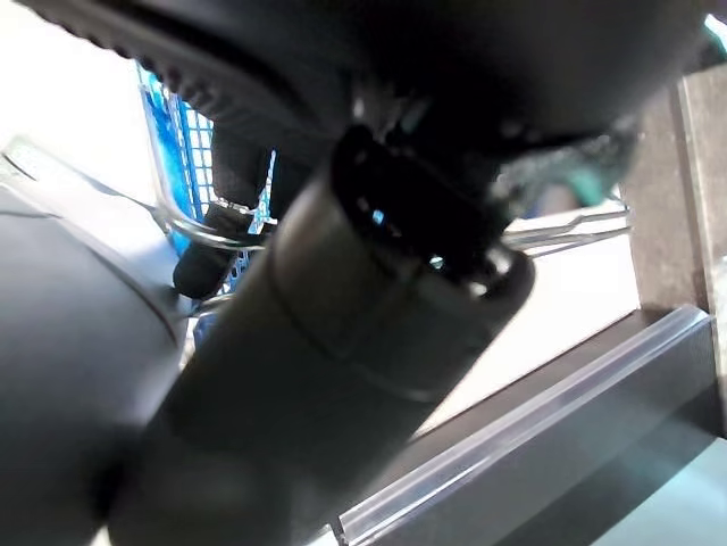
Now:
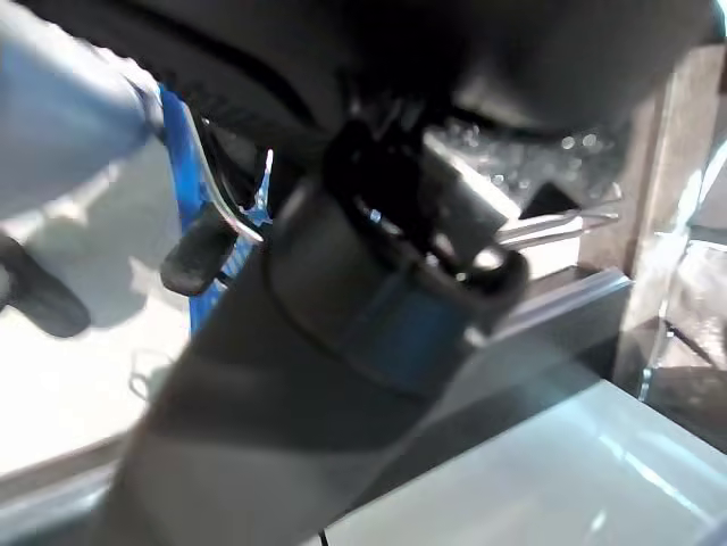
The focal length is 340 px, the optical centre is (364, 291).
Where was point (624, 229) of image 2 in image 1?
[684, 261]
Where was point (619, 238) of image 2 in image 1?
[682, 271]
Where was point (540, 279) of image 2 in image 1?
[604, 329]
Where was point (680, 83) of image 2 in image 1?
[696, 107]
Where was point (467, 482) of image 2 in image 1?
out of view
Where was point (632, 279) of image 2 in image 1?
[711, 313]
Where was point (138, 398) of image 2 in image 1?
hidden
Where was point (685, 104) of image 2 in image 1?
[707, 125]
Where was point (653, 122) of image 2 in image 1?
[679, 149]
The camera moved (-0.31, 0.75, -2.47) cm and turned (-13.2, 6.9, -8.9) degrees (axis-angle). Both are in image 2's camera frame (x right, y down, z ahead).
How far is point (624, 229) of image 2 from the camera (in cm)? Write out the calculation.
Match in image 1: (684, 261)
Lens distortion: small
With the camera's turn undone = (684, 261) rotated by (13.2, -6.9, 8.9) degrees = (629, 231)
Disparity in x = 629 - 624 = 5 px, too small to triangulate
Depth ~ 73.6 cm
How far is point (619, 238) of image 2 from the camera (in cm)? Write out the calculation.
Match in image 1: (682, 271)
Lens distortion: small
With the camera's turn undone = (682, 271) rotated by (13.2, -6.9, 8.9) degrees = (624, 240)
Disparity in x = 624 - 619 = 5 px, too small to triangulate
Depth ~ 74.9 cm
